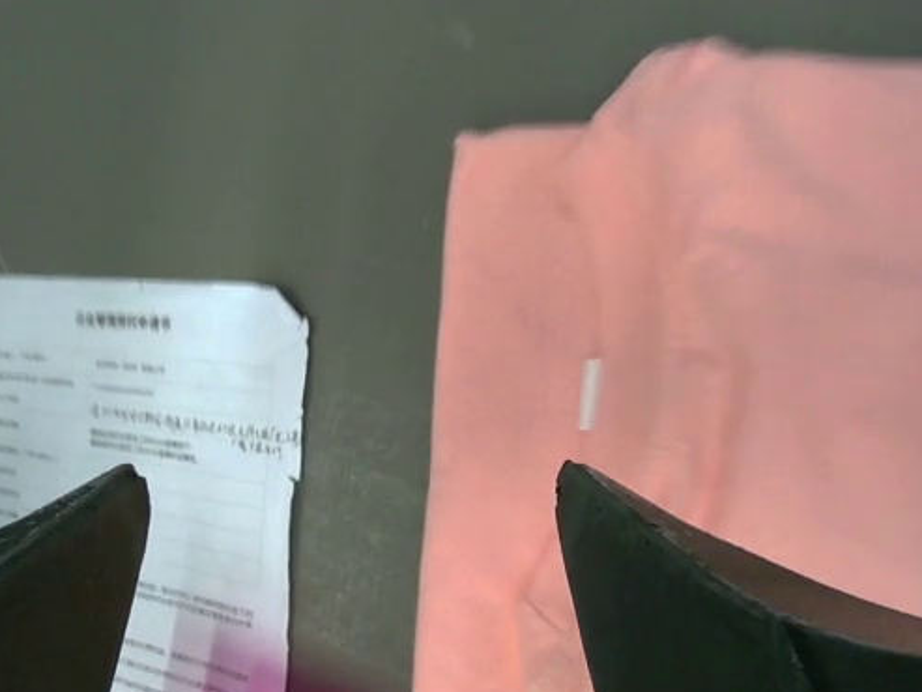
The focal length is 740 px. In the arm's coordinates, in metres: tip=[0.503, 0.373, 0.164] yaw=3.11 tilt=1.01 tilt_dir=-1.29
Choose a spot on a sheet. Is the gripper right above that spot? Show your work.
Sheet: pixel (169, 378)
Where the gripper would land: (506, 459)
Gap right in the picture ~ -0.160 m
Gap up in the picture ~ 0.032 m
Picture right, in the arm's axes = (cos(yaw), sin(yaw)) = (cos(3.11), sin(3.11)) = (-1.000, 0.032)
Picture up, in the arm's axes = (-sin(yaw), cos(yaw)) = (-0.032, -1.000)
Move = gap right * picture right + gap up * picture up = -0.160 * (-1.000, 0.032) + 0.032 * (-0.032, -1.000) = (0.159, -0.037) m
Goal = tip + move = (0.503, 0.373) + (0.159, -0.037) = (0.662, 0.336) m
Length of the move = sqrt(0.159**2 + (-0.037)**2) = 0.163 m
Lined up (within 0.02 m)? 0.163 >= 0.02, so no
